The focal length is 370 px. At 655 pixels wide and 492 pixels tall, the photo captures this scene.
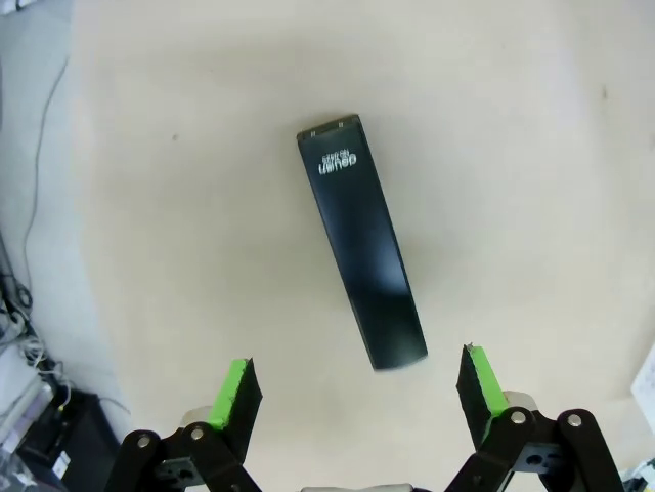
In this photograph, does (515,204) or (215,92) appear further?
(515,204)

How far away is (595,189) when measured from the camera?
0.20 m

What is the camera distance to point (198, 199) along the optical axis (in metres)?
0.20

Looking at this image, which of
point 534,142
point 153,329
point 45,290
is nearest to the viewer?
point 534,142

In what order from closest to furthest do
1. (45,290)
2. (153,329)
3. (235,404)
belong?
(235,404) → (153,329) → (45,290)

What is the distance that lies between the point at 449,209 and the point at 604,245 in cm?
12.7

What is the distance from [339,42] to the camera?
0.17m

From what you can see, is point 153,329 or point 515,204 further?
point 153,329

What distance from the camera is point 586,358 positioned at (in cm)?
25.7

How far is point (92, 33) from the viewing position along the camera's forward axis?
153 mm

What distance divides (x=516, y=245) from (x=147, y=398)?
0.30 m

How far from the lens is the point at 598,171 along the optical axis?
0.19 meters

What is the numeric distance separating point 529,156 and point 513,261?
0.224ft

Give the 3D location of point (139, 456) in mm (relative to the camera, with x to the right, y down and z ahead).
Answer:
(-53, 52, 81)

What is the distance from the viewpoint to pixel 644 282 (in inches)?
8.97

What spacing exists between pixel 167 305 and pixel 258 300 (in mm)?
65

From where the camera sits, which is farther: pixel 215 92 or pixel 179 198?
pixel 179 198

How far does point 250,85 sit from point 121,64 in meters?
0.08

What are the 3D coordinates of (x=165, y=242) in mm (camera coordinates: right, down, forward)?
(-104, -14, 211)

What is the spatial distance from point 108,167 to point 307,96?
12.6 cm

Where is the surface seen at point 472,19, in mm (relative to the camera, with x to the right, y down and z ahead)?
(74, -132, 159)

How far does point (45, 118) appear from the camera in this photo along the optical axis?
36.15 inches

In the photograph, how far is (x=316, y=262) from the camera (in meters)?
0.22
